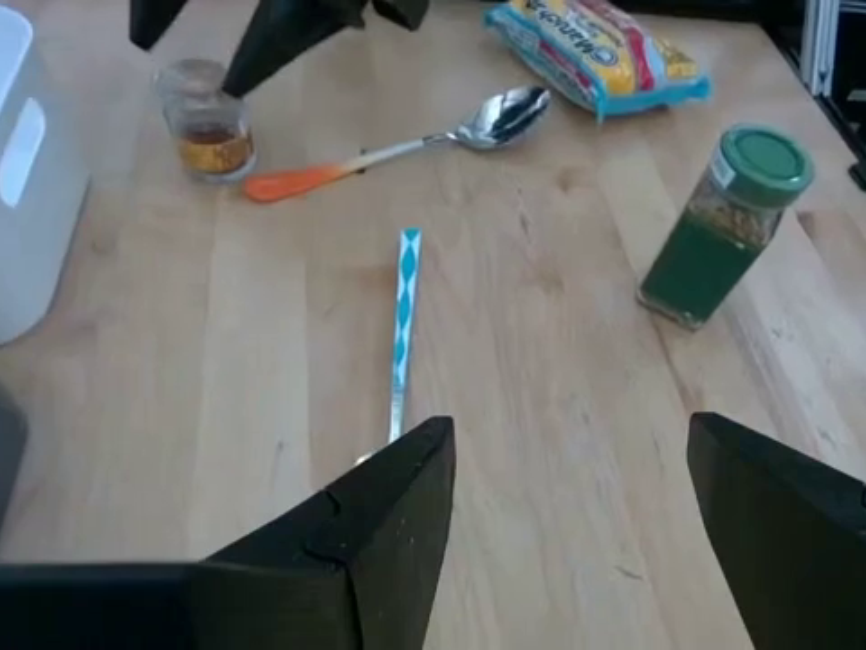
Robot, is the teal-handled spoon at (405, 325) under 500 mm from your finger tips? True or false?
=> True.
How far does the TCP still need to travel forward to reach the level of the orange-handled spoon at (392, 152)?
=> 284 mm.
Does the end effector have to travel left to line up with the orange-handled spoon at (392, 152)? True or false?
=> True.
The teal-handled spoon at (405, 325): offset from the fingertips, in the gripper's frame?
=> 65 mm to the left / 42 mm down / 180 mm forward.
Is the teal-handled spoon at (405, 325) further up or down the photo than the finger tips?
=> Up.
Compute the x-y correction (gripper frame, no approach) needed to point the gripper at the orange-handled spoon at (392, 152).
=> 87 mm to the left / 36 mm up.
